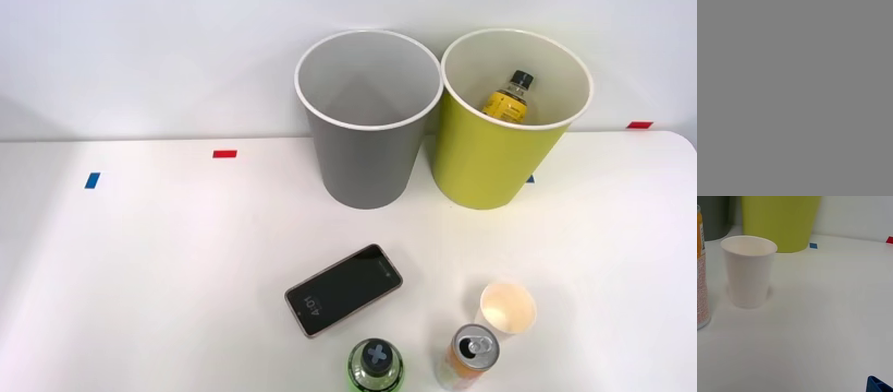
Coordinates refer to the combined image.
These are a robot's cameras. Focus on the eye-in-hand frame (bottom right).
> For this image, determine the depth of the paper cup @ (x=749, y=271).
28.2 cm.
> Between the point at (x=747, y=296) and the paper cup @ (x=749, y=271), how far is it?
4.1 cm.
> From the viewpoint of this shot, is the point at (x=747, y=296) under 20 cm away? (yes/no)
No.
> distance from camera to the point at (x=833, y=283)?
42.5 cm.
